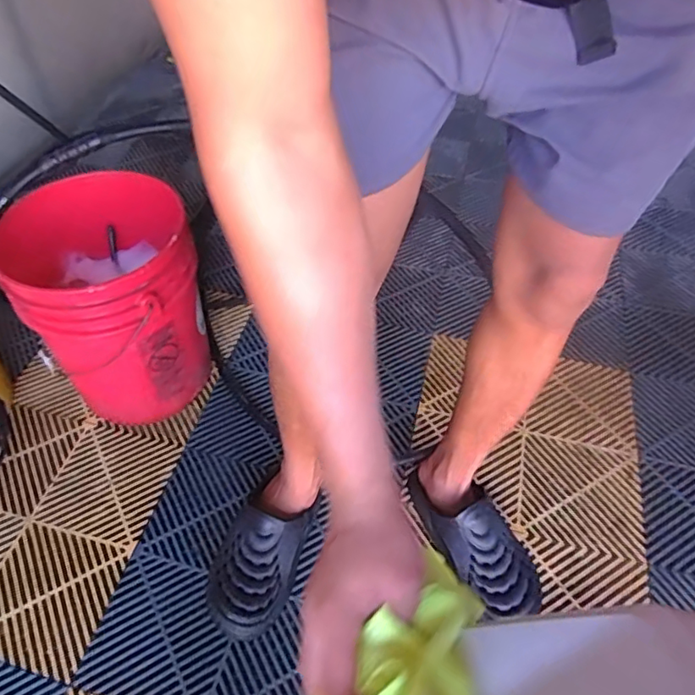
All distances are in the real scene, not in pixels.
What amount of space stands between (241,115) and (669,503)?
994 millimetres

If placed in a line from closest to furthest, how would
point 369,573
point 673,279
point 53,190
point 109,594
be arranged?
point 369,573 < point 109,594 < point 53,190 < point 673,279

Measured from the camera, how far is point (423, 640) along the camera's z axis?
0.35 metres

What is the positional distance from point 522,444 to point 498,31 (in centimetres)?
75.6

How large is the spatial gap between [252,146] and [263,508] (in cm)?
67.9

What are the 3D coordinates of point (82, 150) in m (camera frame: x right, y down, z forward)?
(-0.386, -0.287, 0.804)

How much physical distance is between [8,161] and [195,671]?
1469mm

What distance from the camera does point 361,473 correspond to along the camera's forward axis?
375mm

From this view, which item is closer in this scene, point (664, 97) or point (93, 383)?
point (664, 97)

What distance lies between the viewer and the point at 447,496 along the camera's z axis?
85.3 cm

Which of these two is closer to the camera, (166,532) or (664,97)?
(664,97)

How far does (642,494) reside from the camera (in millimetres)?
976

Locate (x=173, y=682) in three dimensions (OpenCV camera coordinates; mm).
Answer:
(-245, 470, 779)

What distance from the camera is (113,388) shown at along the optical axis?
920 mm

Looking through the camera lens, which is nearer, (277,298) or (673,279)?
(277,298)

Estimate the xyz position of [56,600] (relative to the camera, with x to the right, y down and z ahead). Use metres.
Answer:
(-0.448, 0.389, 0.845)

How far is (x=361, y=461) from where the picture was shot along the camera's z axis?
375mm

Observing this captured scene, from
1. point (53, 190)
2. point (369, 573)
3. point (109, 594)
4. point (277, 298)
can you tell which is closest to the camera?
point (277, 298)

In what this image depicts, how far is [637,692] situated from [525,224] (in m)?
0.39

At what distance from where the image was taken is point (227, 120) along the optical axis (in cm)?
27.6

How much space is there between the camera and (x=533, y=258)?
0.57m

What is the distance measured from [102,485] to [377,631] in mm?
763

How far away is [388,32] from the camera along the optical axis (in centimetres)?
42.0
